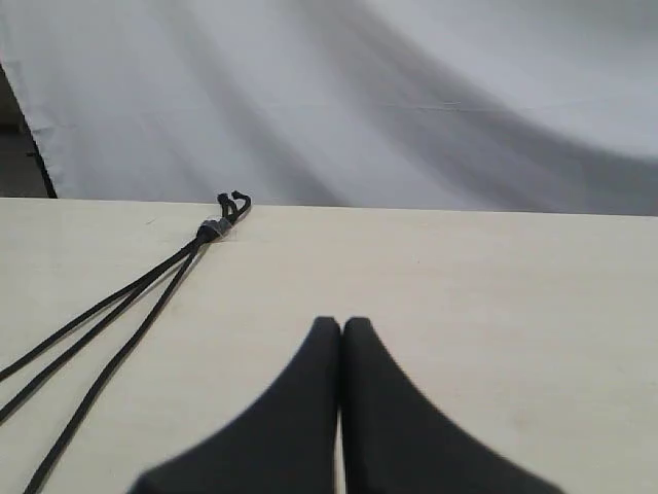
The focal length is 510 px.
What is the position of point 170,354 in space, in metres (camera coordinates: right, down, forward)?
(-0.140, 0.112, 0.450)

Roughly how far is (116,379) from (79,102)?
848 mm

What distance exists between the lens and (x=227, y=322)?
49.0 cm

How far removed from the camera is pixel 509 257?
1.872 feet

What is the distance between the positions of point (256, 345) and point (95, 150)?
87.2 centimetres

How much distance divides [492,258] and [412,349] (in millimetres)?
189

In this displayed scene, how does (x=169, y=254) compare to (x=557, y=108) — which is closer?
(x=169, y=254)

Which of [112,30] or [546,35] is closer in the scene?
[546,35]

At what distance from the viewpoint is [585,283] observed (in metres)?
0.513

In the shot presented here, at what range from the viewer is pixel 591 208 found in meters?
0.918

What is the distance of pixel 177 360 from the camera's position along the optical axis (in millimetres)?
442

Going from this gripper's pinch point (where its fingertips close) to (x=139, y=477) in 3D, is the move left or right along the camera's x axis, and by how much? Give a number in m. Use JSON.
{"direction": "left", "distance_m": 0.126}

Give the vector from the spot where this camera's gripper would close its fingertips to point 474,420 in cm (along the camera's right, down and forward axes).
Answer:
(10.2, 10.3, 24.2)

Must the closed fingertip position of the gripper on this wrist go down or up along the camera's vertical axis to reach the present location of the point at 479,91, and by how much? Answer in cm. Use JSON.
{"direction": "up", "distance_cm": 26.7}

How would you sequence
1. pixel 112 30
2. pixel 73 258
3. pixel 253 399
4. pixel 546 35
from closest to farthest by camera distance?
pixel 253 399, pixel 73 258, pixel 546 35, pixel 112 30

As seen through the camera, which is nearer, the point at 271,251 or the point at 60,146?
the point at 271,251

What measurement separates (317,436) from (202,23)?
0.976 meters

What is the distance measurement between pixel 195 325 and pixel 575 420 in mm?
329

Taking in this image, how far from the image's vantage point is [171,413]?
1.263 feet

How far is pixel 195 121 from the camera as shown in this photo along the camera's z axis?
1.039 metres

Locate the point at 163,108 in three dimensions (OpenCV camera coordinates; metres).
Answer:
(-0.337, -0.243, 1.042)

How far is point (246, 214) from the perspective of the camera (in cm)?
73.7

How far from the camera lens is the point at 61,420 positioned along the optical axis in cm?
38.7

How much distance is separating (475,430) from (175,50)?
0.871 m

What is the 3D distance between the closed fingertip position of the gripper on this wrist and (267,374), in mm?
315

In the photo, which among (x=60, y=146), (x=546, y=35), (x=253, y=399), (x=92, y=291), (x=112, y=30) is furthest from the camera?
(x=60, y=146)

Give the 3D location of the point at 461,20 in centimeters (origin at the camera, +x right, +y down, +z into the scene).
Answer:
(21.4, -33.5, 82.5)
